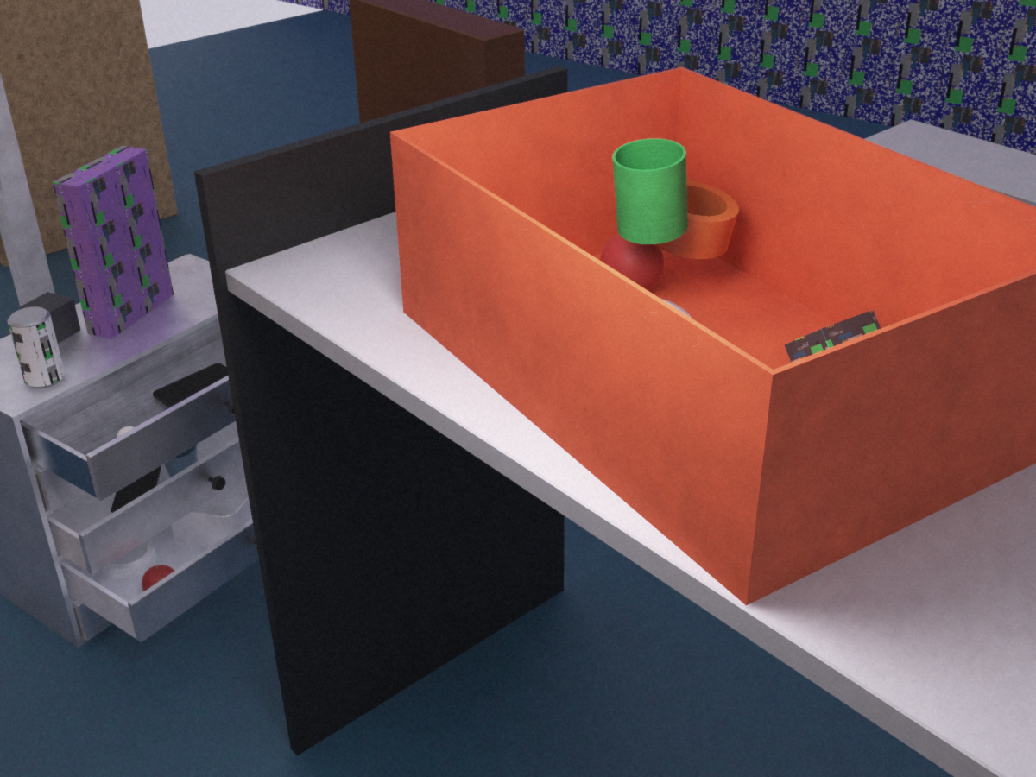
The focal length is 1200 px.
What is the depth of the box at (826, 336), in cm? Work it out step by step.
True size ≈ 9.6 cm
Edges: (788, 352), (876, 318)
Size in pixels = √((876 − 788)² + (352 − 318)²) = 94 px
Distance from the camera = focal length × true size ÷ size in pixels = 1200 × 9.6 ÷ 94 = 122.6 cm
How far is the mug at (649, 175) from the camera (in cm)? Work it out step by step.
True size ≈ 11.7 cm
Edges: (648, 139), (651, 243)
Size in pixels = √((651 − 648)² + (243 − 139)²) = 104 px
Distance from the camera = focal length × true size ÷ size in pixels = 1200 × 11.7 ÷ 104 = 135.0 cm
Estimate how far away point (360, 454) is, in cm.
179.3
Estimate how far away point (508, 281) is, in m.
1.160
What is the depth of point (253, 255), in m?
1.525
